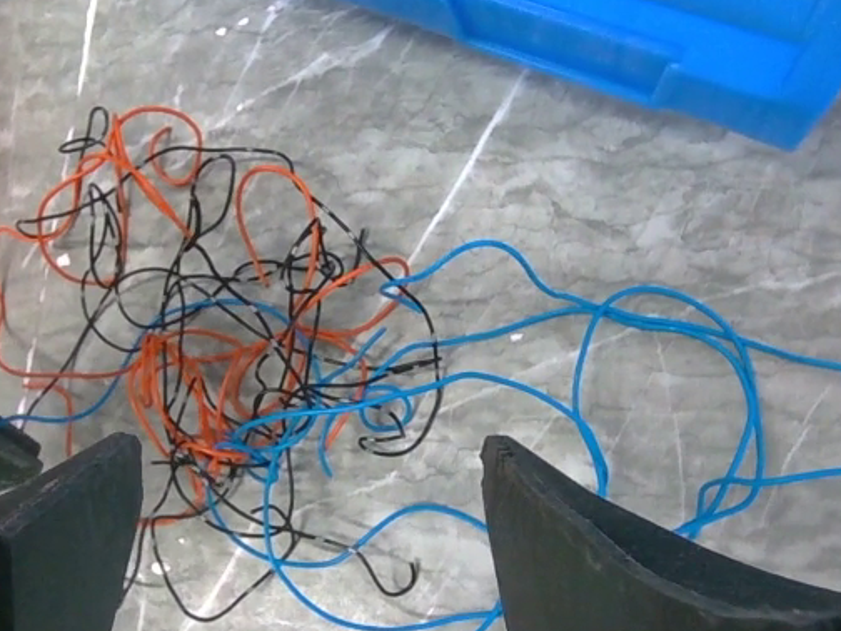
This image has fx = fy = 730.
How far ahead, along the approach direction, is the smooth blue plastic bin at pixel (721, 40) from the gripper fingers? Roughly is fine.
11 cm more.

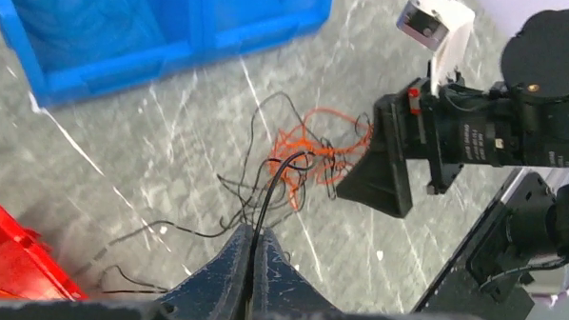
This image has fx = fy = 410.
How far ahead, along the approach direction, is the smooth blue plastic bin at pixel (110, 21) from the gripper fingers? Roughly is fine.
31 cm more.

